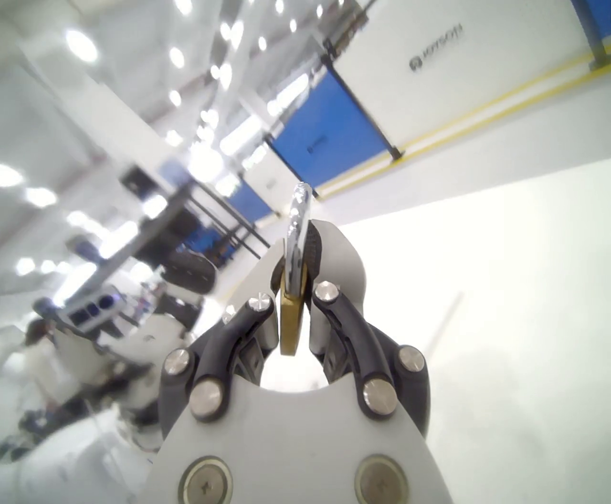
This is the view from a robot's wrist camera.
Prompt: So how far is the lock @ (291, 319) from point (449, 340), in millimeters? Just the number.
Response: 205

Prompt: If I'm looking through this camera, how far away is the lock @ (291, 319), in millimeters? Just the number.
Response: 102

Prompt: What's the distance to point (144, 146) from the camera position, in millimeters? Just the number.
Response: 2350

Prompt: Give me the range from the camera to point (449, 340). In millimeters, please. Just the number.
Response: 221

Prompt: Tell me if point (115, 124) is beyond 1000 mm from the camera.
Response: Yes

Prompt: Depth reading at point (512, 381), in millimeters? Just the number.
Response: 163

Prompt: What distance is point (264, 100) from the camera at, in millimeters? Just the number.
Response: 4670

